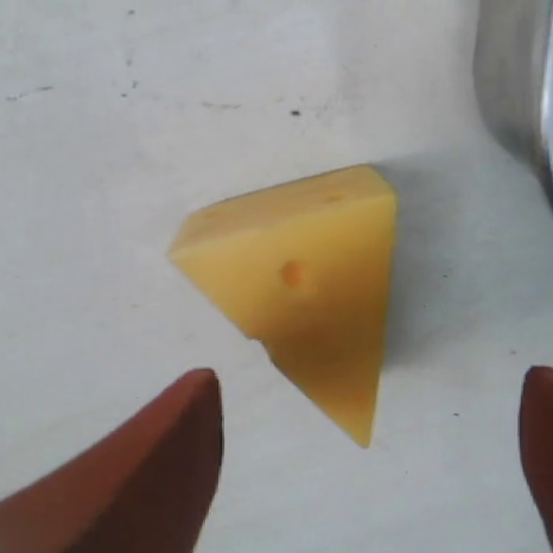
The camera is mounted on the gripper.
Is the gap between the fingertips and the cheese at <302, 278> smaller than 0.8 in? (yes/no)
No.

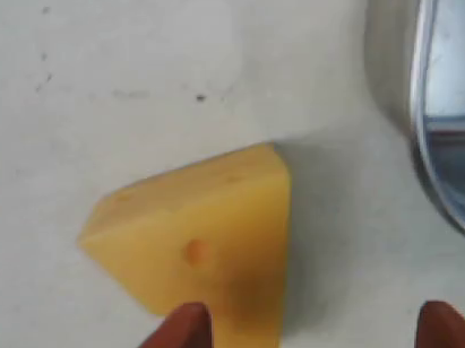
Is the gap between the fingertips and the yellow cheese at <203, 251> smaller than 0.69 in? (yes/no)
No.

